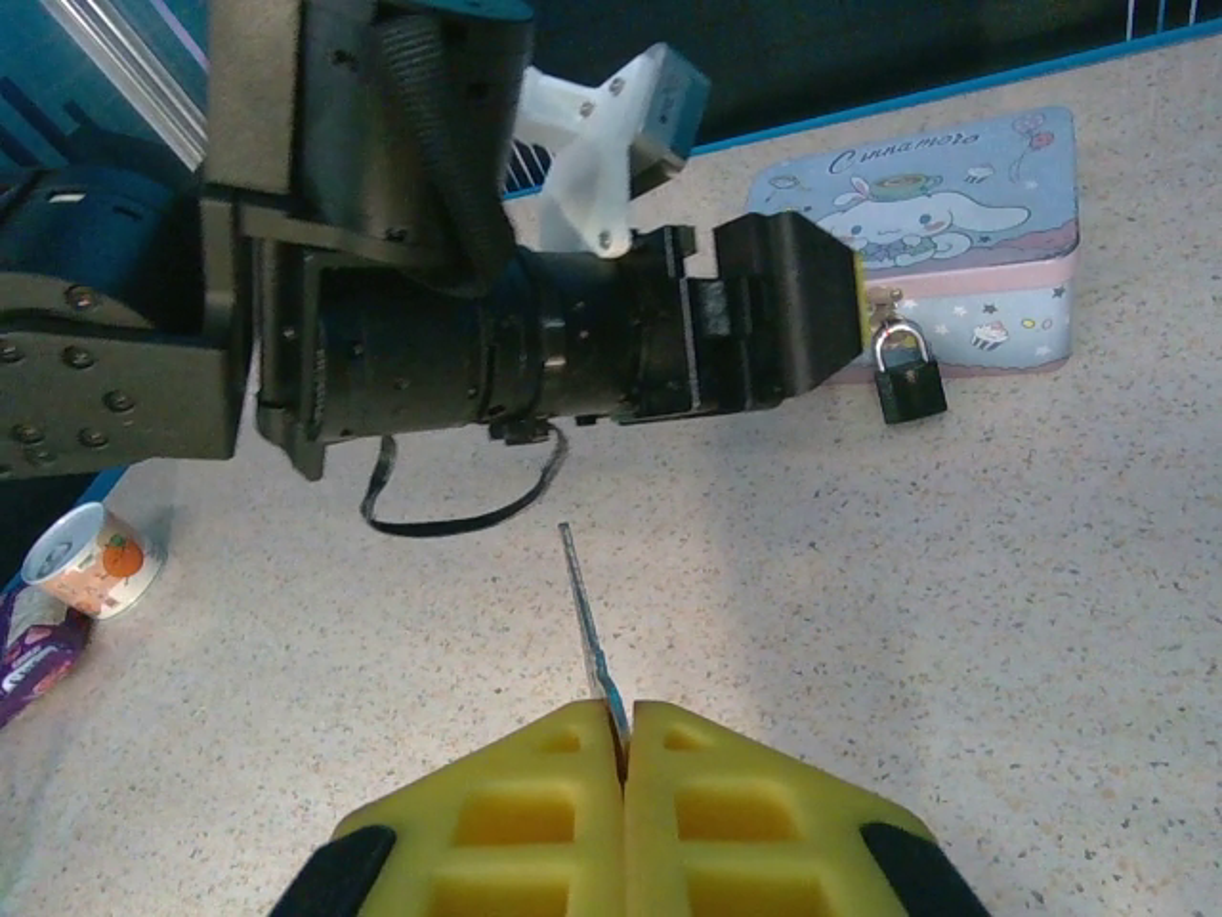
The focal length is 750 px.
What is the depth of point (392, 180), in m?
0.168
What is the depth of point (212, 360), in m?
0.177
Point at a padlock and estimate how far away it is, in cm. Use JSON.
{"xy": [909, 386], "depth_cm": 38.6}
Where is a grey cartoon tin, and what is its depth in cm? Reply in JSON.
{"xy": [957, 218], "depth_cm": 37.2}
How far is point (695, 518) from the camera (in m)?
0.418
